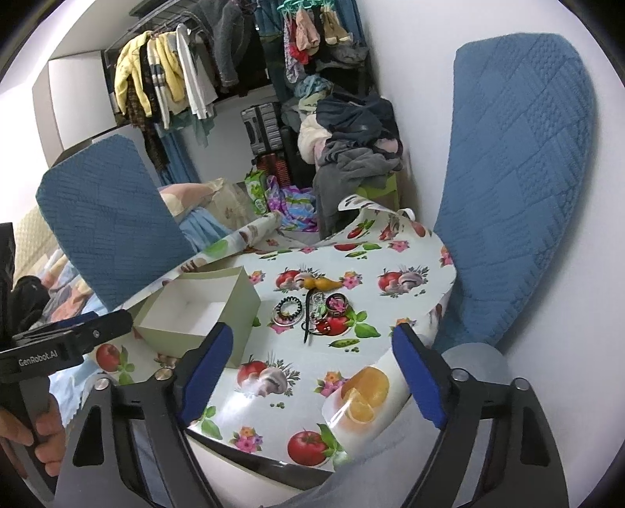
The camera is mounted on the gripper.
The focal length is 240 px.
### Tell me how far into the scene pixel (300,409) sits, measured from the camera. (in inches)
approx. 13.7 inches

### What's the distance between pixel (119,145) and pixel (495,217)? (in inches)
approx. 33.7 inches

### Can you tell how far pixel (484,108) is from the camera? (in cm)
approx. 25.5 centimetres

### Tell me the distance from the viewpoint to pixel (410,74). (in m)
approx. 0.650 metres

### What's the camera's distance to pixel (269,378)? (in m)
approx. 0.389 metres

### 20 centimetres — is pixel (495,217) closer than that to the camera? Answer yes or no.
no

